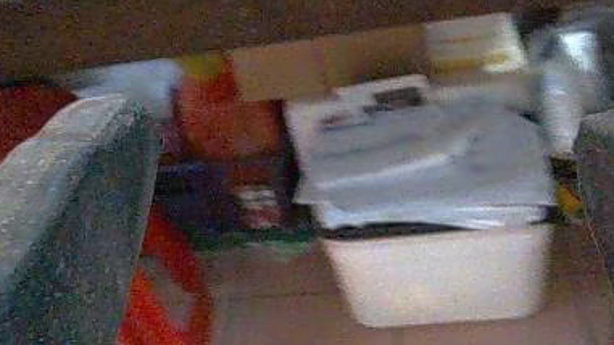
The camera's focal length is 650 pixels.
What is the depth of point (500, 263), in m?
0.920
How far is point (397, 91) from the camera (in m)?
0.994
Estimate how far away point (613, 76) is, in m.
0.934
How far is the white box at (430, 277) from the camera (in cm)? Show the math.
Actual size ≈ 30.0 cm
Edge pixels: (340, 284), (546, 270)
Apparent size = √((546 - 340)² + (284 - 270)²) = 206 px
Distance from the camera = focal length × actual size / apparent size = 650 × 30.0 / 206 = 94.7 cm
